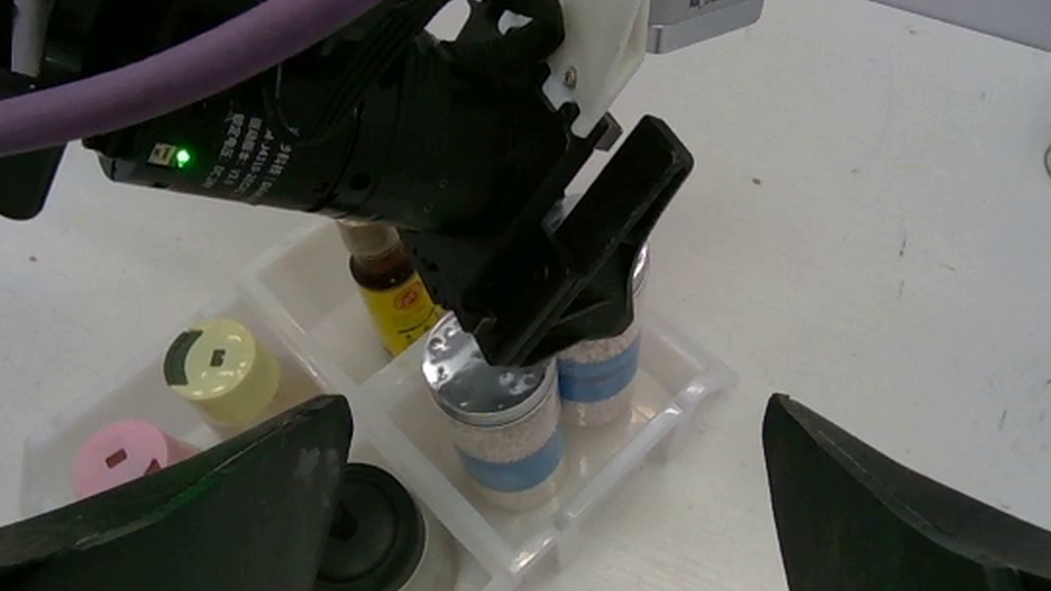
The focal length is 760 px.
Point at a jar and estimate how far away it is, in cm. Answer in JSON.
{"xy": [501, 411], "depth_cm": 31.7}
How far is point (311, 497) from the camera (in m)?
0.130
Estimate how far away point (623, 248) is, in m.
0.270
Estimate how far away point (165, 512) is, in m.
0.087
